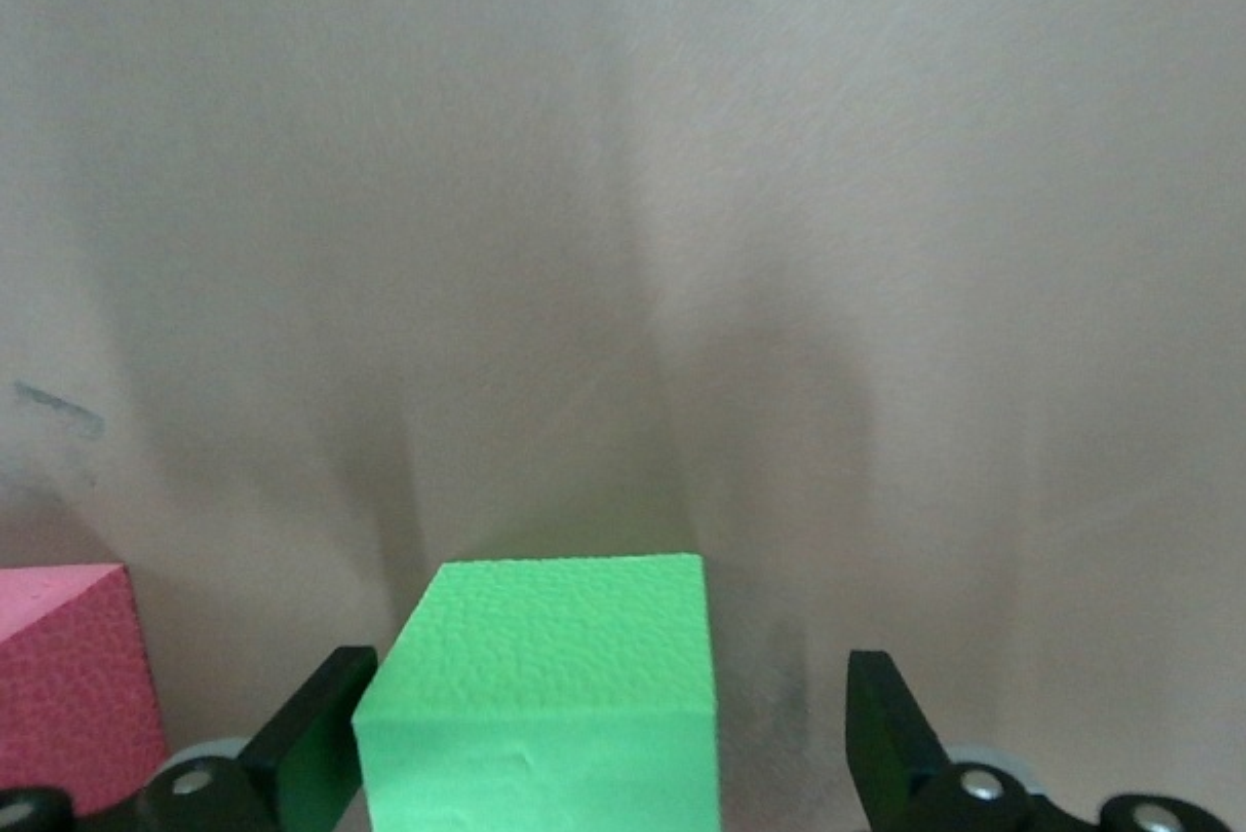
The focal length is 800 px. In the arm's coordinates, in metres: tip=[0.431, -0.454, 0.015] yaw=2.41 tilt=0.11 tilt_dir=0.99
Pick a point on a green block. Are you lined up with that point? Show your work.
Green block: pixel (536, 720)
Spot straight below the gripper: (613, 696)
Offset right in the image: about -0.010 m
Offset up in the image: about 0.020 m, ignoring height (the point only appears below the landing spot because of the viewpoint)
Image right, in the arm's axes = (cos(yaw), sin(yaw)) = (cos(2.41), sin(2.41)) = (-0.744, 0.668)
Image up, in the arm's axes = (-sin(yaw), cos(yaw)) = (-0.668, -0.744)
Move = offset right * image right + offset up * image up = -0.010 * (-0.744, 0.668) + 0.020 * (-0.668, -0.744) = (-0.006, -0.022) m
Goal = tip + move = (0.431, -0.454) + (-0.006, -0.022) = (0.425, -0.476) m
Length of the move = sqrt((-0.006)^2 + (-0.022)^2) = 0.023 m
Lined up (within 0.02 m)? 0.023 >= 0.02, so no
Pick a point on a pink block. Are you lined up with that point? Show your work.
Pink block: pixel (79, 709)
Spot straight below the gripper: (613, 696)
Offset right in the image: about -0.113 m
Offset up in the image: about -0.003 m
Image right, in the arm's axes = (cos(yaw), sin(yaw)) = (cos(2.41), sin(2.41)) = (-0.744, 0.668)
Image up, in the arm's axes = (-sin(yaw), cos(yaw)) = (-0.668, -0.744)
Move = offset right * image right + offset up * image up = -0.113 * (-0.744, 0.668) + (-0.003) * (-0.668, -0.744) = (0.086, -0.073) m
Goal = tip + move = (0.431, -0.454) + (0.086, -0.073) = (0.517, -0.527) m
Length of the move = sqrt(0.086^2 + (-0.073)^2) = 0.113 m
Lined up (within 0.02 m)? 0.113 >= 0.02, so no
